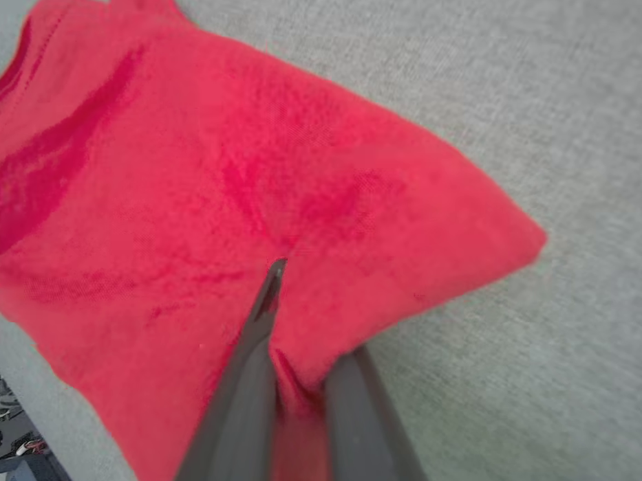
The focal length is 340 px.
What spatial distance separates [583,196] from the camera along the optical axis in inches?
4.30

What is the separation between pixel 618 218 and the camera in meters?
0.106

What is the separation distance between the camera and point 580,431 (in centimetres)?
10.1

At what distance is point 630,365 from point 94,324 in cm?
18.9

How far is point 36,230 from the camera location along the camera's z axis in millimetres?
149

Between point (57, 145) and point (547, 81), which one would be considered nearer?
point (547, 81)

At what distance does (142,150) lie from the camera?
14.3 cm

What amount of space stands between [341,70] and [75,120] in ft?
0.393

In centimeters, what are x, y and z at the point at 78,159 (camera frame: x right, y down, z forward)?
(-11.5, -3.9, 14.9)

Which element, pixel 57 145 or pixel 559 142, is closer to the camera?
pixel 559 142

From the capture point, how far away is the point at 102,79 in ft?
0.447

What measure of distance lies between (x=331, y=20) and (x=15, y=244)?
7.13 inches

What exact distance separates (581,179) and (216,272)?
0.127m

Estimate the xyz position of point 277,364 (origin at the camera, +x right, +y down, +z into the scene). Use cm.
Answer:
(-0.9, 2.6, 7.0)

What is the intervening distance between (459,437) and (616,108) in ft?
0.373

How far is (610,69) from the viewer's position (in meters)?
0.113

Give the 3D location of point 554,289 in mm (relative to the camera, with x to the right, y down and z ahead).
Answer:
(70, 15, 108)

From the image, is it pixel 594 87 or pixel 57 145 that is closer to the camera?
pixel 594 87

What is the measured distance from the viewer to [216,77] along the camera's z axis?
0.126 m

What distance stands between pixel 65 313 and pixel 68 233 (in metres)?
0.037

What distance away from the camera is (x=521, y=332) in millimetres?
108
